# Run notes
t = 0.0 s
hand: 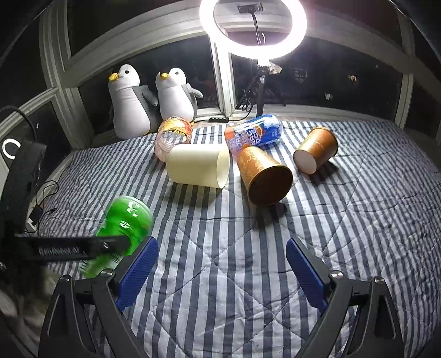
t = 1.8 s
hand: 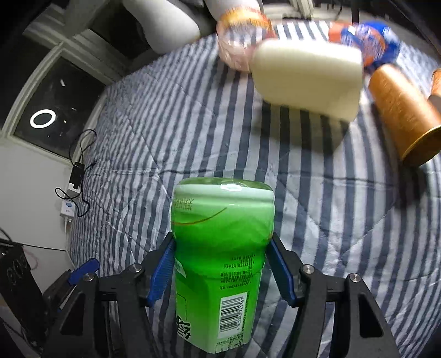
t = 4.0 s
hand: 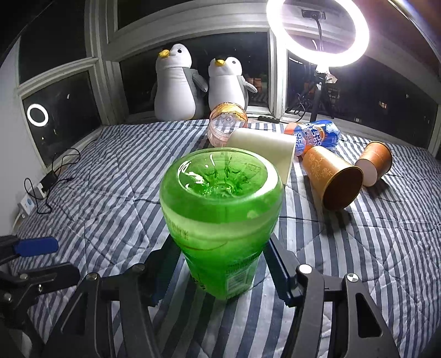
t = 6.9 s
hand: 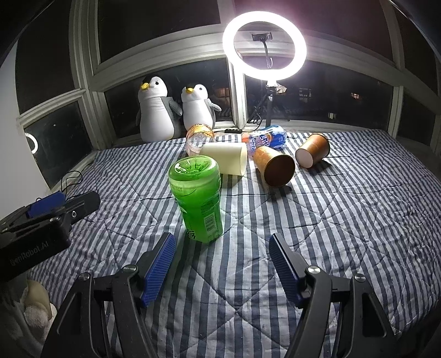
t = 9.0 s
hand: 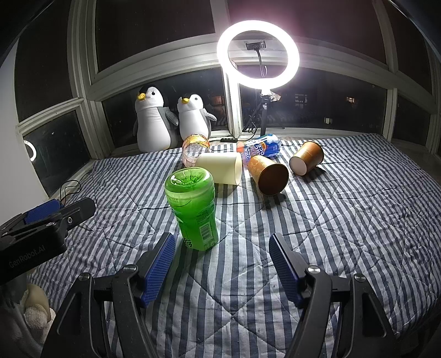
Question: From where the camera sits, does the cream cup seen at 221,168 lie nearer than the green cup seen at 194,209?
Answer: no

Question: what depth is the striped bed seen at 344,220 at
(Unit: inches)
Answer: Estimated at 10.3 in.

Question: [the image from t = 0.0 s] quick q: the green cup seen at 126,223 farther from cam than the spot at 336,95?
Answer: no

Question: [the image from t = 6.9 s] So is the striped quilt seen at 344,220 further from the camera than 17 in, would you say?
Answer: no

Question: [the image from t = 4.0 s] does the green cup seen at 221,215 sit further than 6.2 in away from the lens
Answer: no

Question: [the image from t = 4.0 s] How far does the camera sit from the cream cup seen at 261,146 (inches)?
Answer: The camera is 8.7 in from the cream cup seen at 261,146.

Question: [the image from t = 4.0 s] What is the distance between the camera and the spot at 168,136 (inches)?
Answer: That's 16.6 in.

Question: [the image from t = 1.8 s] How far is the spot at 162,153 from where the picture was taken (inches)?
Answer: Roughly 8.8 in.

